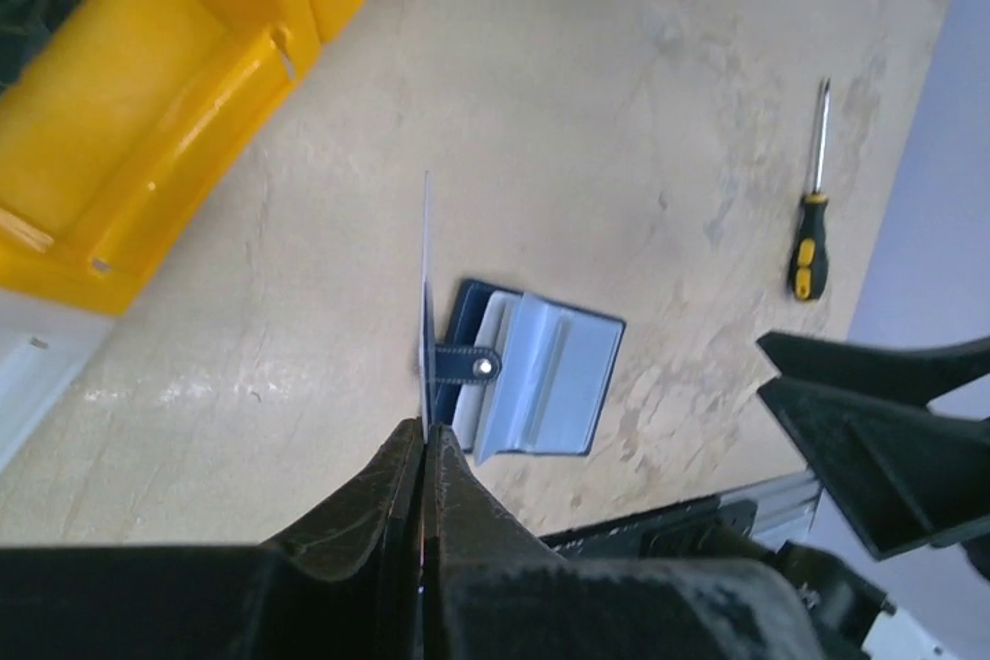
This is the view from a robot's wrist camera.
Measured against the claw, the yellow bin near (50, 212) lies left.
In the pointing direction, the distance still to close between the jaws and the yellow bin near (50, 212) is 9 centimetres.
